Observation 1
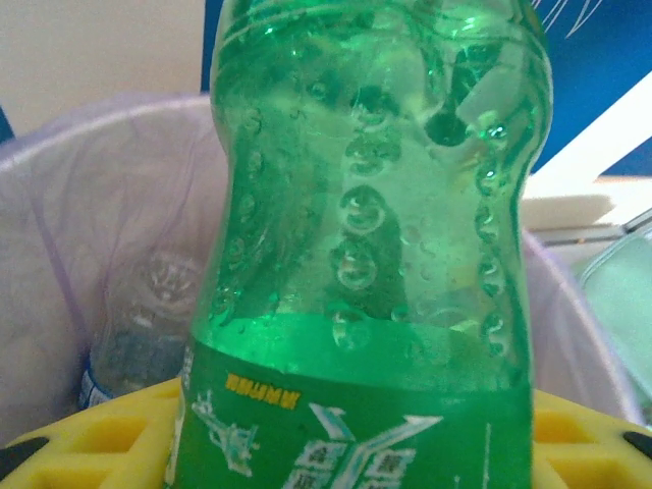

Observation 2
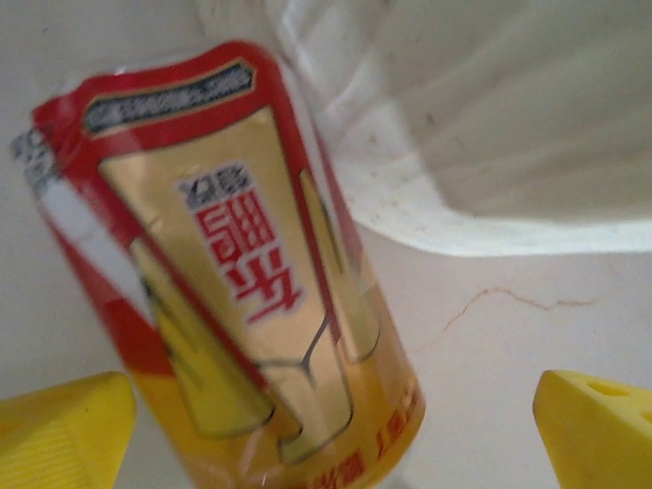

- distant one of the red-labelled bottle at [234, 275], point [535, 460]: Point [535, 460]
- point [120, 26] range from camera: 12.1 centimeters
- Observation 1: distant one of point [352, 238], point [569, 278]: Point [569, 278]
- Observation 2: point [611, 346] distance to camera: 19.4 centimeters
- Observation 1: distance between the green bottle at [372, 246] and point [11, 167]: 13.5 centimeters
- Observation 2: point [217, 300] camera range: 6.9 centimeters
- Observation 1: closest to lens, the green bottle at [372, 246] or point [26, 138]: The green bottle at [372, 246]
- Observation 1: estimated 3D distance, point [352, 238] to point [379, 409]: 2.5 centimeters
